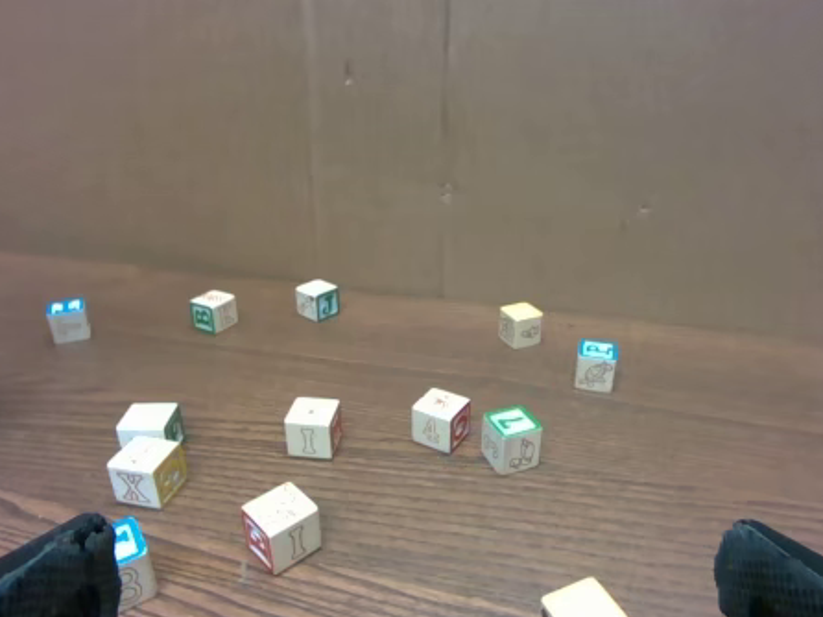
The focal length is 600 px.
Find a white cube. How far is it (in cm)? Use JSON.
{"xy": [283, 531], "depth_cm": 30.7}
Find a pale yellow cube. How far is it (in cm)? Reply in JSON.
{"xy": [521, 318], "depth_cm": 53.0}
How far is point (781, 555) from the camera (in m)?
0.080
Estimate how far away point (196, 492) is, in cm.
37.3
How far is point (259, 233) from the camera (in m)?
0.683
